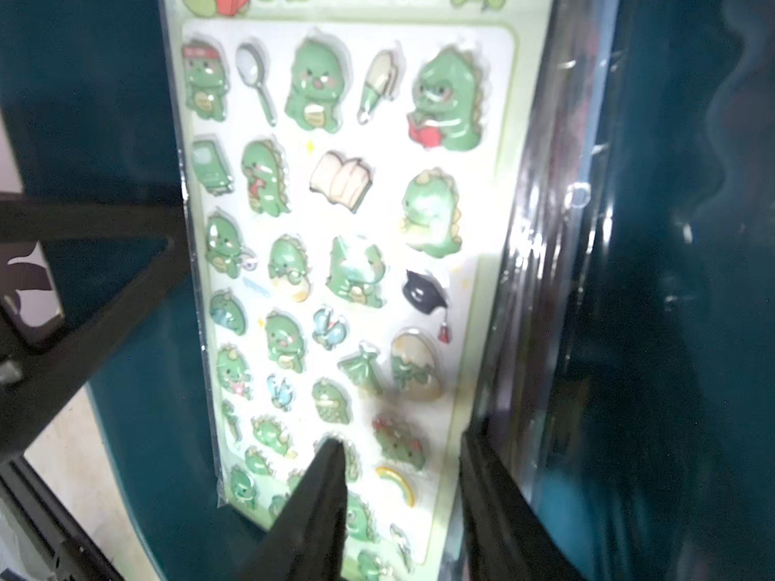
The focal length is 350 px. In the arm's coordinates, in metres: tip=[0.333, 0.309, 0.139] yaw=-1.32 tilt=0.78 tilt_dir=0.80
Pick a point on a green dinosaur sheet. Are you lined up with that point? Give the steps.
Green dinosaur sheet: at (336, 199)
Where the gripper would land if it went straight down: (428, 446)
Error right in the picture ≈ -0.015 m
Error up in the picture ≈ 0.066 m
Picture right, in the arm's axes = (cos(yaw), sin(yaw)) = (cos(-1.32), sin(-1.32)) = (0.248, -0.969)
Picture up, in the arm's axes = (-sin(yaw), cos(yaw)) = (0.969, 0.248)
Move = error right × picture right + error up × picture up = -0.015 × (0.248, -0.969) + 0.066 × (0.969, 0.248) = (0.060, 0.031) m
New position = tip + move = (0.333, 0.309) + (0.060, 0.031) = (0.393, 0.340) m
Distance to move = √(0.060² + 0.031²) = 0.068 m
Lined up (within 0.02 m)? 0.068 ≥ 0.02, so no
